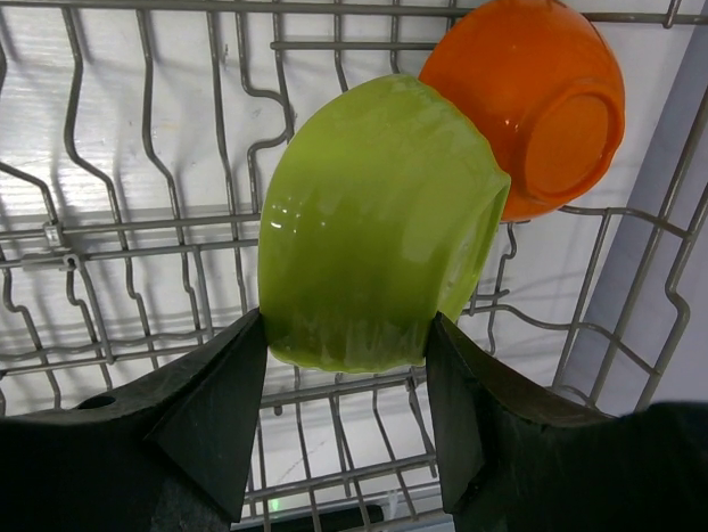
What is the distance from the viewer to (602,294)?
1.045 ft

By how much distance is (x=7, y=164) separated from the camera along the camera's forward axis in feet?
0.695

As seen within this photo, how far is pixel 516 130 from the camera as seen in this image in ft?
0.631

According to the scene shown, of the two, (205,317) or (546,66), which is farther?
(205,317)

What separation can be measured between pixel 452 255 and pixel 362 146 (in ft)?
0.128

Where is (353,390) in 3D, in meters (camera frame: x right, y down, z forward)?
(0.000, 0.091, 0.327)

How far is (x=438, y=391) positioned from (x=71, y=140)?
0.206m

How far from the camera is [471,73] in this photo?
197 mm

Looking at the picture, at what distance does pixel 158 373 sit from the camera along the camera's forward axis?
0.094 m

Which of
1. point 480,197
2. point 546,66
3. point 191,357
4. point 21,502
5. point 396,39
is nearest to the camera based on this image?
point 21,502

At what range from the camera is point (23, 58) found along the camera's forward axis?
19.3cm

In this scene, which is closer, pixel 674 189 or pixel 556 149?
pixel 556 149

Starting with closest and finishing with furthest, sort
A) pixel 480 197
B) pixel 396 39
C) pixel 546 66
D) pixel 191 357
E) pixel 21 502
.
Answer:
pixel 21 502
pixel 191 357
pixel 480 197
pixel 546 66
pixel 396 39

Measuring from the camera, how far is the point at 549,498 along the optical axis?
0.182 ft

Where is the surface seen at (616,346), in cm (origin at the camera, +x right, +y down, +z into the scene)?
(17.4, 5.4, 29.2)

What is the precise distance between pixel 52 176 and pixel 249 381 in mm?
170

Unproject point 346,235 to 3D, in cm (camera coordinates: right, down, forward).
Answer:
(-0.2, -0.8, 11.9)

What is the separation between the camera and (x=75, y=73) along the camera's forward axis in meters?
0.199

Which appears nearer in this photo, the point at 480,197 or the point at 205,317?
the point at 480,197

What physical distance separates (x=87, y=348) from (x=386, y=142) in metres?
0.233

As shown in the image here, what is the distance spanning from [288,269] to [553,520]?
0.086 m

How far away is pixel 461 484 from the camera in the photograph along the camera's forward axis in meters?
0.091
